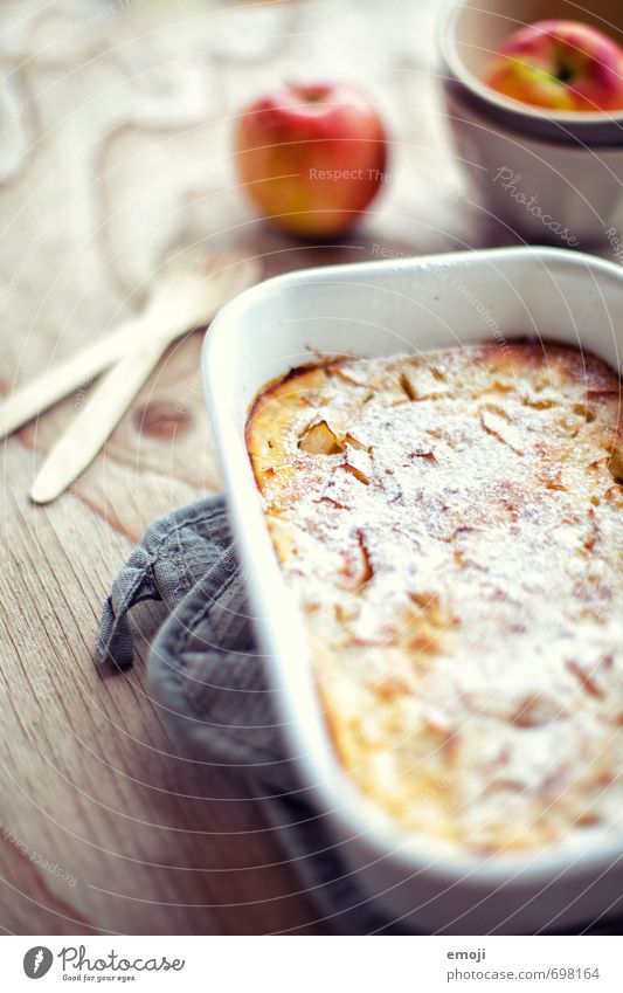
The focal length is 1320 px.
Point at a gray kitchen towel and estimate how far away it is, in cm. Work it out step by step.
Location: (230, 692)
Edges: (143, 538), (367, 931)
Size in pixels = sqrt((367 - 143)^2 + (931 - 538)^2) = 452 px
True size: about 15.9 cm
Distance from the camera = focal length * true size / size in pixels = 1320 * 15.9 / 452 = 46.4 cm
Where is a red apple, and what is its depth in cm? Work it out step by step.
Location: (312, 157)
Edges: (300, 85), (324, 235)
Size in pixels = sqrt((324 - 300)^2 + (235 - 85)^2) = 152 px
True size: about 7.0 cm
Distance from the camera = focal length * true size / size in pixels = 1320 * 7.0 / 152 = 60.8 cm
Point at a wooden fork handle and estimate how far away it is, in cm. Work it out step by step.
Location: (96, 420)
Edges: (35, 502), (158, 337)
Size in pixels = sqrt((158 - 35)^2 + (502 - 337)^2) = 206 px
True size: about 8.7 cm
Distance from the camera = focal length * true size / size in pixels = 1320 * 8.7 / 206 = 55.7 cm
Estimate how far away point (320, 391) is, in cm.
51.9
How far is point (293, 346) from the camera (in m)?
0.520
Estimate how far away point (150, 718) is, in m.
0.481
